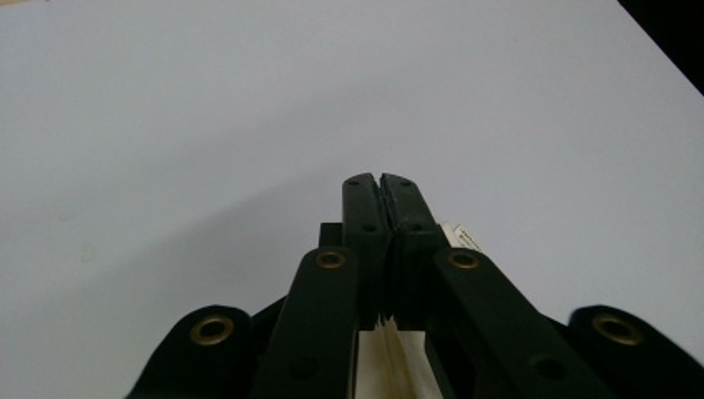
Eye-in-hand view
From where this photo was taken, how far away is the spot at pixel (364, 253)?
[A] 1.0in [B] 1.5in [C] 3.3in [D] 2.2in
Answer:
[C]
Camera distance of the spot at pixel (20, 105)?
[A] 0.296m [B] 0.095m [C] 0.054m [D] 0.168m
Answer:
[D]
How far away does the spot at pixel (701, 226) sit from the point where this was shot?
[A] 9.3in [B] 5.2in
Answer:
[A]
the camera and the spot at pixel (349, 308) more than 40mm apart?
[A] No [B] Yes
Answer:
[B]
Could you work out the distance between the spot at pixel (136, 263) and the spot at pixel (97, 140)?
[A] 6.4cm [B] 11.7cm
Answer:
[A]
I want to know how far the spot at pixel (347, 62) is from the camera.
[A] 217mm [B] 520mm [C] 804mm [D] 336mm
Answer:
[A]
